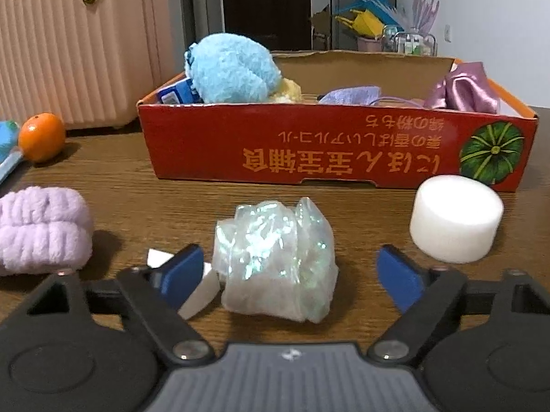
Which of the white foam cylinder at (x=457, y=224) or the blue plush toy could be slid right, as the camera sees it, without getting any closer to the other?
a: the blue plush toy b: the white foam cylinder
b
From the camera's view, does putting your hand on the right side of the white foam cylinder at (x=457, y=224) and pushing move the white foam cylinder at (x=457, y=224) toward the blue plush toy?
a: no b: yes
b
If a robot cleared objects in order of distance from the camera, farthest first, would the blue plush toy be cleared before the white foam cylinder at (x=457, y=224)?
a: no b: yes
b
